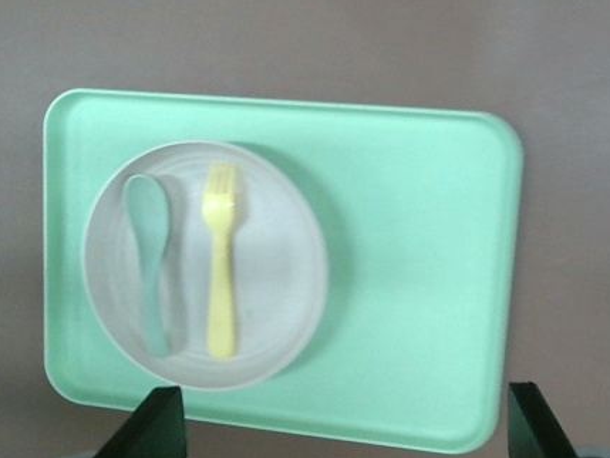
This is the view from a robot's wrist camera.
(1) What is the true 3D distance from the plate located at (276,243) to the grey-green spoon located at (144,196), in centimetres? Reply in plain English.
Solution: roughly 11.4 centimetres
(2) Does the width of the plate located at (276,243) exceed 9 centimetres? Write 1 for yes and 0 for no.
Solution: 1
(3) how far the tray located at (410,189) from the fork located at (219,179)
(Unit: centimetres) Reply in plain English.
Solution: 15.0 centimetres or so.
